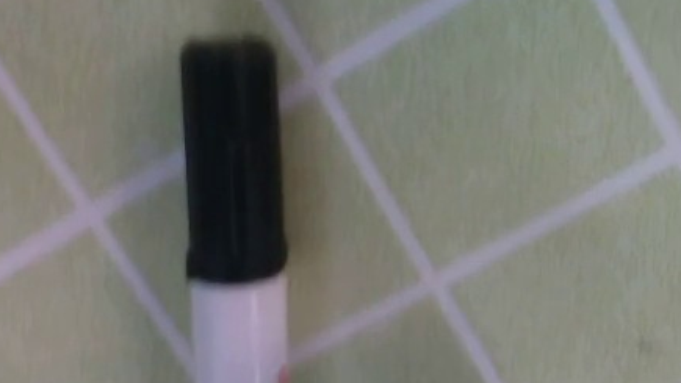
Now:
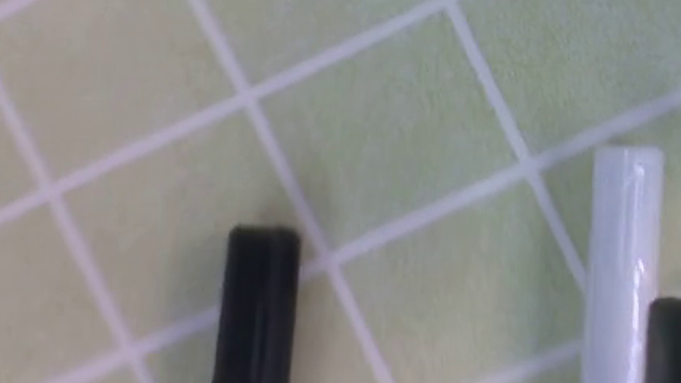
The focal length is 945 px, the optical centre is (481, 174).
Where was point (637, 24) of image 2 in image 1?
out of view
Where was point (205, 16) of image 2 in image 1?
out of view
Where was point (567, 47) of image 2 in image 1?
out of view
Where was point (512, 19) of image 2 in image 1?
out of view
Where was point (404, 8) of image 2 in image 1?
out of view
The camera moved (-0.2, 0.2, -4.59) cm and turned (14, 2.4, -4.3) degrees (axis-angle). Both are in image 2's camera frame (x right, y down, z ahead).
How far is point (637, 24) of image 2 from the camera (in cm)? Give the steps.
Match in image 1: out of view, so can't triangulate
Depth ≈ 19.7 cm
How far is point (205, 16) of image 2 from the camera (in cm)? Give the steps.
Match in image 1: out of view, so can't triangulate
Depth ≈ 20.3 cm
